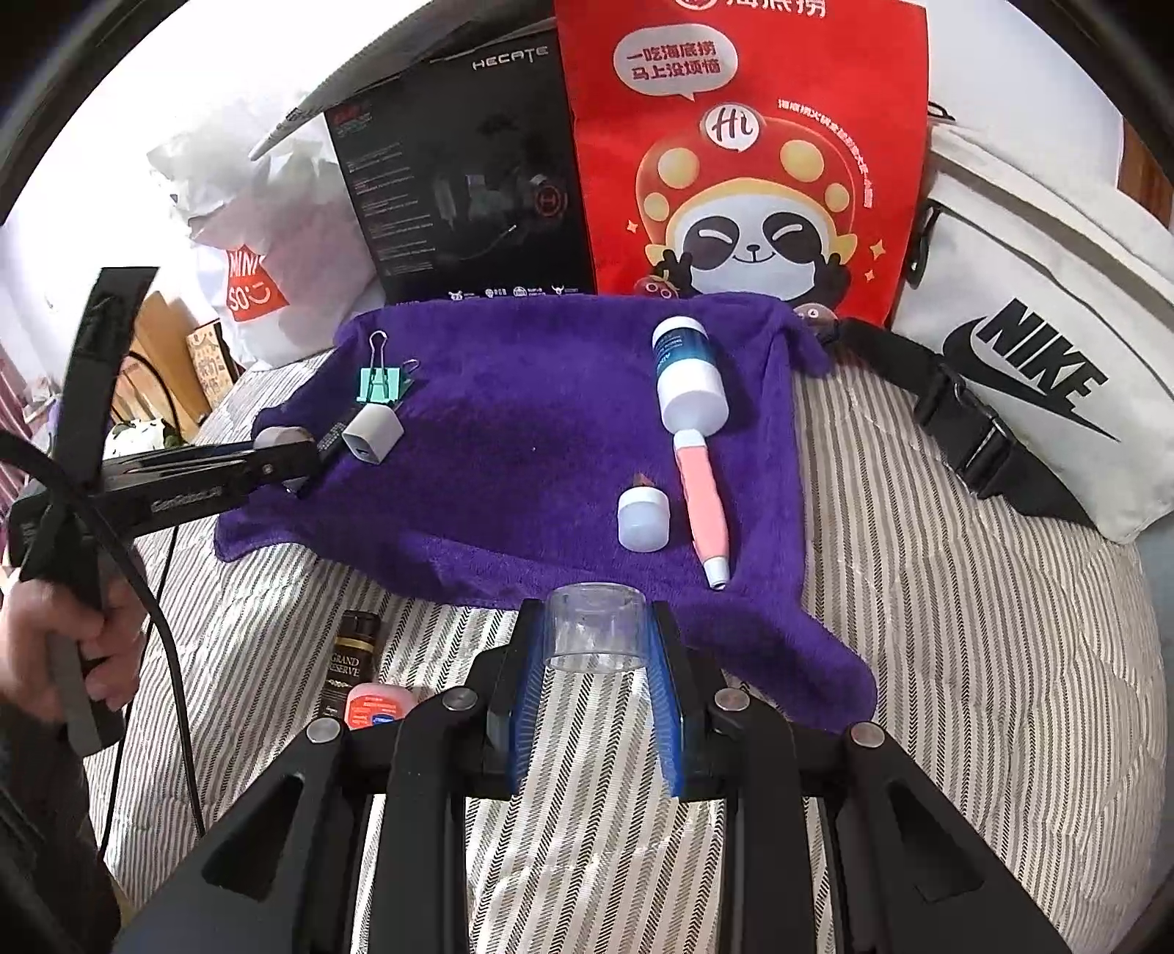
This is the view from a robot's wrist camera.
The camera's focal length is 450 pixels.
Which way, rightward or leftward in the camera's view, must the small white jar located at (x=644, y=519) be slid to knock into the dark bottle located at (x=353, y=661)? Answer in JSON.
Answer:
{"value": "leftward"}
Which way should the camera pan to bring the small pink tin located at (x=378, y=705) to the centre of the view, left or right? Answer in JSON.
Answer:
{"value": "left"}
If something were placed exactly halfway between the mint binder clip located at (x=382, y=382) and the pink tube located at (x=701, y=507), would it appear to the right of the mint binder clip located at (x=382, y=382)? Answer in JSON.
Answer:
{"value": "yes"}
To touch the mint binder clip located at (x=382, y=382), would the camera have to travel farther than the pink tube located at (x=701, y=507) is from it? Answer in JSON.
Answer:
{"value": "yes"}
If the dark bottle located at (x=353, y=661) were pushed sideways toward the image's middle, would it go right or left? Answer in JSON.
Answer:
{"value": "right"}
